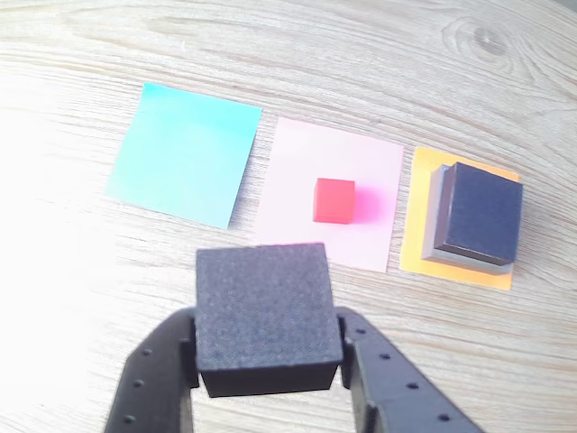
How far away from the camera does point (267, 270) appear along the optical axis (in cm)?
12.0

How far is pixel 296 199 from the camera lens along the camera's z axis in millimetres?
320

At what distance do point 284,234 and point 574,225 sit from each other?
0.286m

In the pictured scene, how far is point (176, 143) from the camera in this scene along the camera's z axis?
1.067 ft

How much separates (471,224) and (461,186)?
2.9 centimetres

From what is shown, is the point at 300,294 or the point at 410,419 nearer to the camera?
the point at 410,419

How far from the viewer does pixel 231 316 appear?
11.0 cm

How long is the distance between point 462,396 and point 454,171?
0.184 m

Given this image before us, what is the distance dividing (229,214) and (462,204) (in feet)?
0.578

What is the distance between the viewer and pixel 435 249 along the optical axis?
0.285 m

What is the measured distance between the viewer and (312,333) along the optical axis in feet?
0.353

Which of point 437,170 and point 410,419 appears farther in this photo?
point 437,170

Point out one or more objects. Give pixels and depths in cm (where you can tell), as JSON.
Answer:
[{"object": "medium black block", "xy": [480, 212], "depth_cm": 27.3}, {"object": "woodgrain counter", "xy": [361, 53]}, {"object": "pink paper square", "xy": [293, 167], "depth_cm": 32.8}, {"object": "orange paper square", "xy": [415, 231]}, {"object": "small dark grey block", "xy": [263, 317], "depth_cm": 11.0}, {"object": "blue paper square", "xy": [184, 153]}]

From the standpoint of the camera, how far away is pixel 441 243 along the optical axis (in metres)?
0.273

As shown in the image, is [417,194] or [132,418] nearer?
[132,418]

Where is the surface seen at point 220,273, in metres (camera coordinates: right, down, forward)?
(-0.017, 0.020, 0.118)

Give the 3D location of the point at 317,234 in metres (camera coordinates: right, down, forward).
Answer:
(0.029, 0.023, 0.314)

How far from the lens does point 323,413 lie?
28.9 centimetres
